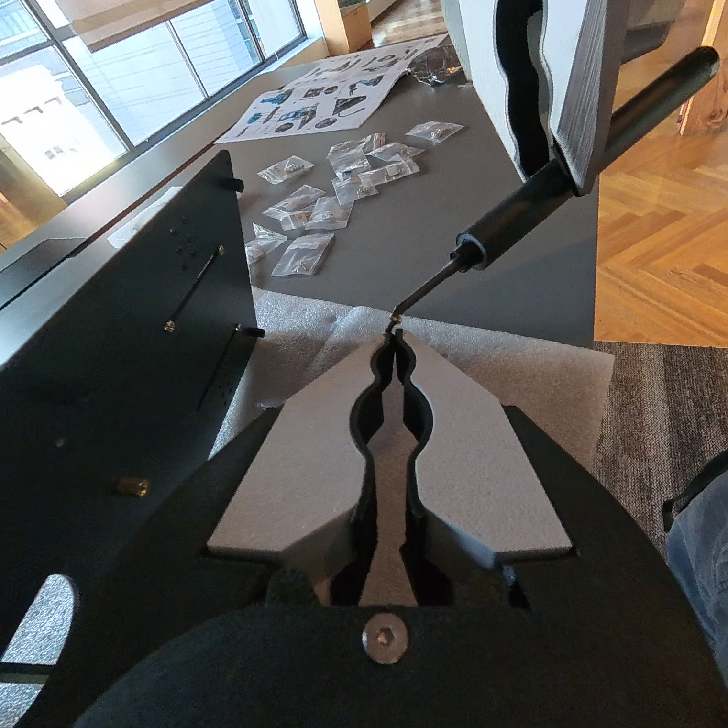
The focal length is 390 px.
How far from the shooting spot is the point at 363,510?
0.235ft

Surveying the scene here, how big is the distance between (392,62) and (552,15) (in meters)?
0.717

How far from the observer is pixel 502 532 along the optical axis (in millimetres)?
64

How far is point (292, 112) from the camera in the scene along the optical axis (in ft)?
2.182

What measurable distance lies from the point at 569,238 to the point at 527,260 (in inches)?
1.49

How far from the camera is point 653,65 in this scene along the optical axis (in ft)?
9.062

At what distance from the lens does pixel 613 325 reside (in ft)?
4.697

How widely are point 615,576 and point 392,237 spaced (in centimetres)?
31.8

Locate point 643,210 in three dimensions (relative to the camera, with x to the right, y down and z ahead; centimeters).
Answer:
(140.8, -76.7, 181.9)

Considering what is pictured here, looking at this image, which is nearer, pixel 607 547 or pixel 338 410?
pixel 607 547

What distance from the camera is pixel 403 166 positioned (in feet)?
1.379

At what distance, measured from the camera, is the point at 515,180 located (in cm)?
34.3

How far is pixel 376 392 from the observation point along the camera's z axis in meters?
0.105

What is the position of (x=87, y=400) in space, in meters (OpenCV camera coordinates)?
(-0.083, 0.011, 0.125)

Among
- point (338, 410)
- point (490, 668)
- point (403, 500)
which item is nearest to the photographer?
point (490, 668)

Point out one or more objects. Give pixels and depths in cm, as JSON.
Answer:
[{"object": "black pen-shaped electric screwdriver", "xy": [510, 208], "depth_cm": 14.1}, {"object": "white foam sheet", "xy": [495, 358], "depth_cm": 21.8}, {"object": "printed sheet", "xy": [326, 99], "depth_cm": 65.1}, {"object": "tiny brass screw", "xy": [394, 317], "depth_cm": 15.4}, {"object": "brass standoff", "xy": [130, 487], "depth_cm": 14.5}, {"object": "grey table", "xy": [435, 248], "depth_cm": 31.0}]

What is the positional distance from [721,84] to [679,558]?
2862 mm

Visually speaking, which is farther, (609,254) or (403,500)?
(609,254)
